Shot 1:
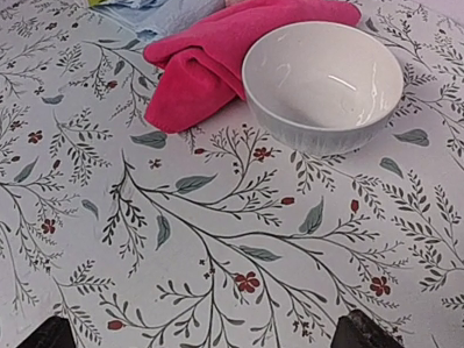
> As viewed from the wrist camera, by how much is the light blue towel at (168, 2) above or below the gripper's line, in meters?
0.040 up
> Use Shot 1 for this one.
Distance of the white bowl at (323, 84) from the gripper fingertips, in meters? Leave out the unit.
0.258
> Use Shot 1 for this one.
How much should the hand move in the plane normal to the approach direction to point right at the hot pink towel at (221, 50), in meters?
0.016 right and 0.018 up
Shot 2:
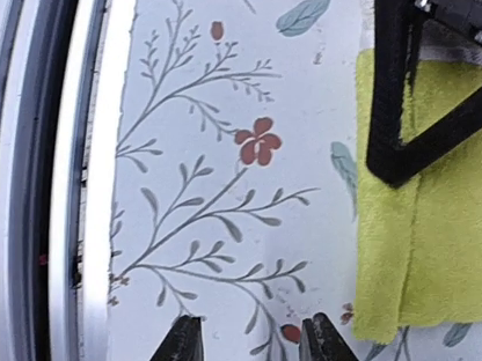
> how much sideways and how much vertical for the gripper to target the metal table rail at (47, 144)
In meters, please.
0.097 left and 0.006 up
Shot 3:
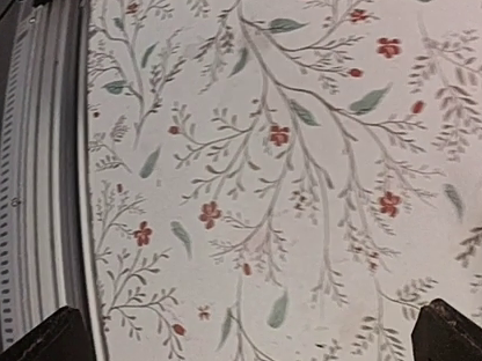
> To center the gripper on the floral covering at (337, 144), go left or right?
right
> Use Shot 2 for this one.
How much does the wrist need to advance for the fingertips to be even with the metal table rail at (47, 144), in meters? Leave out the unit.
0.093
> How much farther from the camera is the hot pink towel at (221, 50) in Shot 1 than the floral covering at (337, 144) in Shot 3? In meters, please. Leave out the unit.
0.049
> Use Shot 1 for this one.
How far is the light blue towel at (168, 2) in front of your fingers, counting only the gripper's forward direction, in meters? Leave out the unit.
0.364
